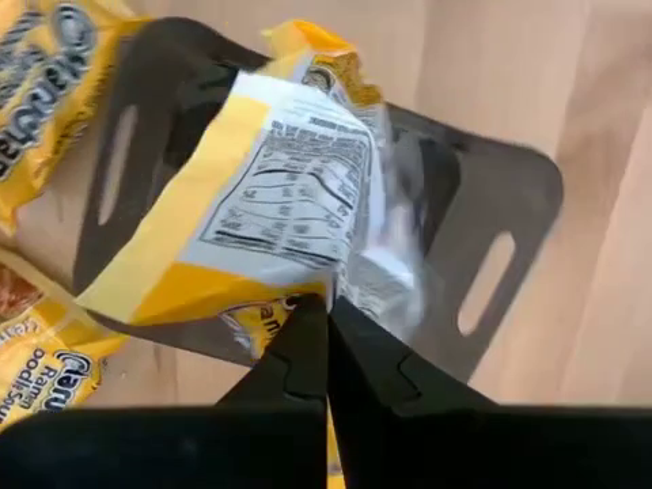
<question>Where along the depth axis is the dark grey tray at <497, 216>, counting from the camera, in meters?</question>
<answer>0.293</answer>
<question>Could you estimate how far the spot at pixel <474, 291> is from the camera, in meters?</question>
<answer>0.309</answer>
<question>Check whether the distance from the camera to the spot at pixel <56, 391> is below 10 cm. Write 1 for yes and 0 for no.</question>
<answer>0</answer>
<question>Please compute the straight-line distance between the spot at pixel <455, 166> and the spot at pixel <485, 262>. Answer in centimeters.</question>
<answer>7.0</answer>
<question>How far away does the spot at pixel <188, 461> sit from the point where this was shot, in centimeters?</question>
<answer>3.5</answer>
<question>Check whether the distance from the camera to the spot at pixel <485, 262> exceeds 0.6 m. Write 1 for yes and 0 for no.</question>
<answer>0</answer>
